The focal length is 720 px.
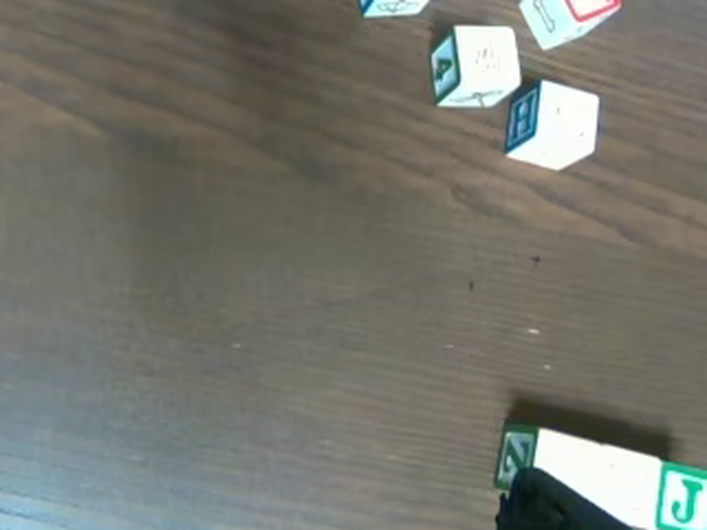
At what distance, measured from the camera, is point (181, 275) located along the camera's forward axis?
30.5cm

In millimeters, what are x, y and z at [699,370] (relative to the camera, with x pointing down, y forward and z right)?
(52, 382, 168)

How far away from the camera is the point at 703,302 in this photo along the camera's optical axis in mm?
389

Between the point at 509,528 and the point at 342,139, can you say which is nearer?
the point at 509,528

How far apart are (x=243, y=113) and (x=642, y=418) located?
240 mm

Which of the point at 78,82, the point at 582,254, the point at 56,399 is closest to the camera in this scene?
the point at 56,399

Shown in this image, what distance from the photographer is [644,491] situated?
327 millimetres

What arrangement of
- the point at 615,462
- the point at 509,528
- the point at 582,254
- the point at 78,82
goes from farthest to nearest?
the point at 582,254, the point at 615,462, the point at 78,82, the point at 509,528

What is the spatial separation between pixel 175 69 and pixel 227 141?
1.64 inches

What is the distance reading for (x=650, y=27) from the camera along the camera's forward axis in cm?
40.4

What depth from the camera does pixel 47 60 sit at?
0.988 ft

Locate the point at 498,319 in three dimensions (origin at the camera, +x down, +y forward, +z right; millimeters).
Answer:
(26, 351, 66)

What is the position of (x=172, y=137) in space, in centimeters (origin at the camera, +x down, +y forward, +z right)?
(-5.8, 31.4, -8.2)

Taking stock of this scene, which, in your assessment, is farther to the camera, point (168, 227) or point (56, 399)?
point (168, 227)

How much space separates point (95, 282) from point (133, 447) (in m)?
0.071

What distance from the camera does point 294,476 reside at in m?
0.308

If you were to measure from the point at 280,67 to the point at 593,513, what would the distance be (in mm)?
287

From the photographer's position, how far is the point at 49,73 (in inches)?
11.84

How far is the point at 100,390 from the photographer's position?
0.287 meters

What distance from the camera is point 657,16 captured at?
0.406 metres

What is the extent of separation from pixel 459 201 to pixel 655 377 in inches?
5.08

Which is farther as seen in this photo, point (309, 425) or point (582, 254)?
point (582, 254)

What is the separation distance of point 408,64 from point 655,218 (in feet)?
0.485
